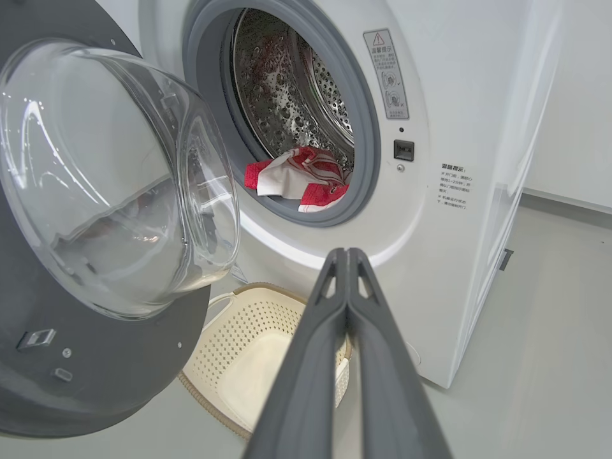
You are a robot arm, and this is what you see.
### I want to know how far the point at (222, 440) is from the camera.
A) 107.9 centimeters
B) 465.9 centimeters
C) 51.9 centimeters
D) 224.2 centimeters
C

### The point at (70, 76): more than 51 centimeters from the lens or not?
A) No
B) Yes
A

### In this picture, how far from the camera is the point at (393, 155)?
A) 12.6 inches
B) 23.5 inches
A

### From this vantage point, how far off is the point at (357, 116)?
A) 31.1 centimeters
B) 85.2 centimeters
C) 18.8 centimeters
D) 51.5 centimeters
A

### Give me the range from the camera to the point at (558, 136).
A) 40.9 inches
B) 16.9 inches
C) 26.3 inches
C

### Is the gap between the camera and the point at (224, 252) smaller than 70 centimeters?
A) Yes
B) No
A

